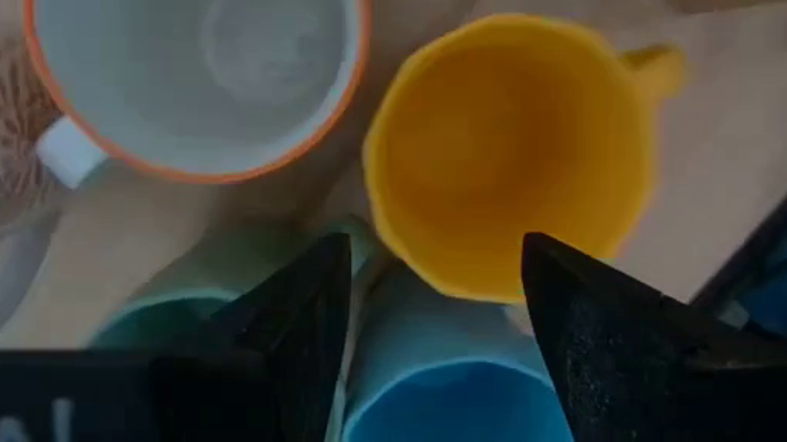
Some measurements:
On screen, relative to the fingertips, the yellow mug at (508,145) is higher.
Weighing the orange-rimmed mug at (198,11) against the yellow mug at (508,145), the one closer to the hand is the yellow mug.
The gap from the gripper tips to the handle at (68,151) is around 11 cm.
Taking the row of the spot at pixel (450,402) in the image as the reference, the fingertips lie above it.
